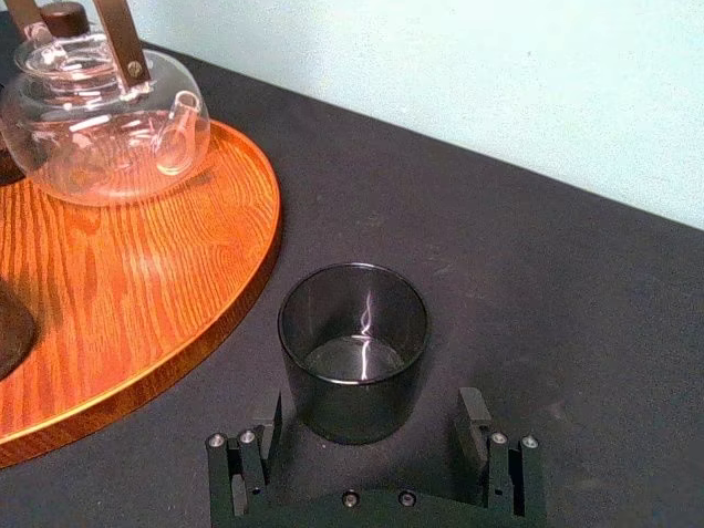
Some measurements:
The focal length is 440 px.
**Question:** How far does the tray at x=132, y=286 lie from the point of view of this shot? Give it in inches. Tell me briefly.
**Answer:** Approximately 10.6 inches.

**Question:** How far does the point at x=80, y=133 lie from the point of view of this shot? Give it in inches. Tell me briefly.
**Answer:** Approximately 11.2 inches.

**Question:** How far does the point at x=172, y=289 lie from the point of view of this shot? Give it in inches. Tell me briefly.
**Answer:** Approximately 10.5 inches.

